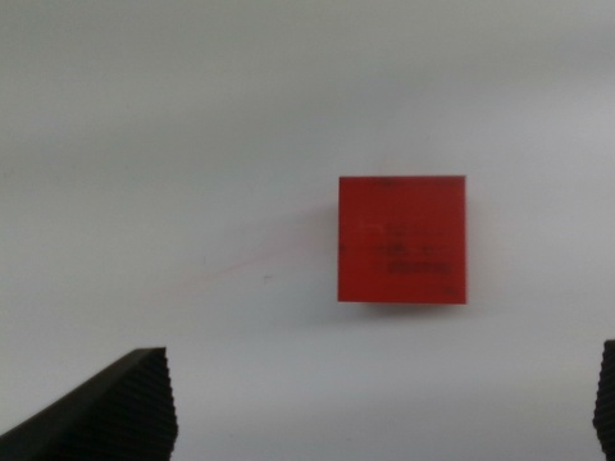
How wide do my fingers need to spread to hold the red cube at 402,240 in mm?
50 millimeters
